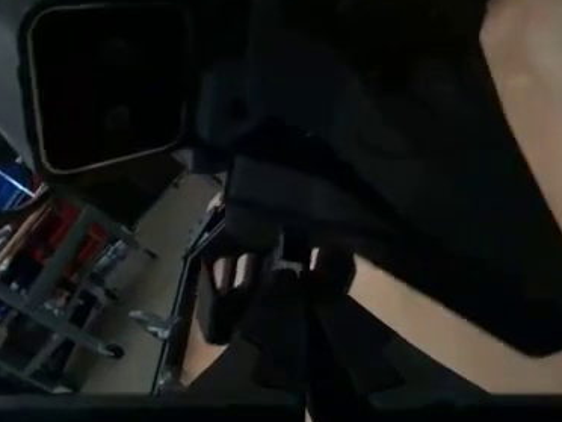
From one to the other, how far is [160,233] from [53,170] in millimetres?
3925

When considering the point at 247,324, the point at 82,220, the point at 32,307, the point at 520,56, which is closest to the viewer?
the point at 247,324

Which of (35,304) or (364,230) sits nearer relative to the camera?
(364,230)

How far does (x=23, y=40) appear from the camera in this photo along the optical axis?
10.3cm

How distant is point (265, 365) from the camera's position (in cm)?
6.5

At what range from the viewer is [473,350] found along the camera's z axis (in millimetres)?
227

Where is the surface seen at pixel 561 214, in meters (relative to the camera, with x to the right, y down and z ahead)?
(0.133, 0.001, 0.236)

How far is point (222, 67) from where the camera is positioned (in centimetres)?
12.8

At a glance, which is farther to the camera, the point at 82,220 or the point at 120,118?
the point at 82,220

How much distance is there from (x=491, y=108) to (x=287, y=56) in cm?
4.2

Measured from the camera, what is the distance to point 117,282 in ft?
13.175

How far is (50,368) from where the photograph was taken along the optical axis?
3.340m

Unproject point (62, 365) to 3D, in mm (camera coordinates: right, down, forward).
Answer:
(-1558, 1099, 3427)

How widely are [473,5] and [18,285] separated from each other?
12.297ft

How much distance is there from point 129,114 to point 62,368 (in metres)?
3.801

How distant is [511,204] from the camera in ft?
0.262

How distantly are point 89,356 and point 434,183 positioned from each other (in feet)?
12.918

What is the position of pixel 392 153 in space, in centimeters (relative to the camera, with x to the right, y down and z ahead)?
(2.1, -1.1, 9.2)

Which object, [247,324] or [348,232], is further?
[348,232]

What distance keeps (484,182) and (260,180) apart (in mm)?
54

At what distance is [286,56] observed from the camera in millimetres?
104

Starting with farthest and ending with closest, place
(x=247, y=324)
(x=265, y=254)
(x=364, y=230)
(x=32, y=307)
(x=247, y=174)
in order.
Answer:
(x=32, y=307), (x=265, y=254), (x=247, y=174), (x=364, y=230), (x=247, y=324)

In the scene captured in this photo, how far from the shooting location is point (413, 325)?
266 millimetres
